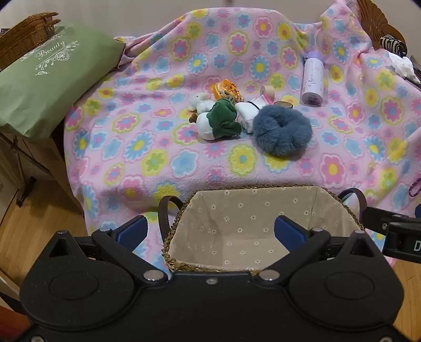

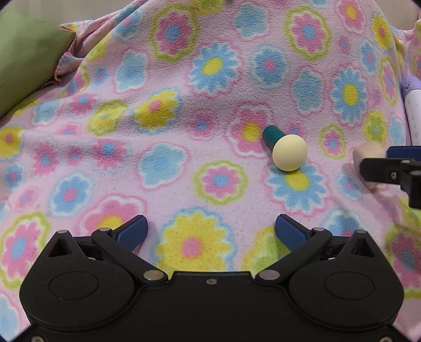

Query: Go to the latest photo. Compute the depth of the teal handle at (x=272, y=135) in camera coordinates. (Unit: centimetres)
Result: about 19.8 centimetres
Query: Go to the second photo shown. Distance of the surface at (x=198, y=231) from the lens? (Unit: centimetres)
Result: about 13.7 centimetres
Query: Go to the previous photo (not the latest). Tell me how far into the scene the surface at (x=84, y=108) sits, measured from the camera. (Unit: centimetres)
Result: about 41.0 centimetres
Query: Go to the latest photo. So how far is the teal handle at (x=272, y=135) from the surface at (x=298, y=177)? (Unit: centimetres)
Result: about 5.1 centimetres
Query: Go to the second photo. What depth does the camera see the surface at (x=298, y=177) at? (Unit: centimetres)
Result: about 18.3 centimetres
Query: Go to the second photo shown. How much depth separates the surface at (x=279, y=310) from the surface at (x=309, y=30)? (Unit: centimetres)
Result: about 14.0 centimetres
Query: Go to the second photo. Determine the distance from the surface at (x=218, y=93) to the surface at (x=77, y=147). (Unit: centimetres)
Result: about 17.1 centimetres
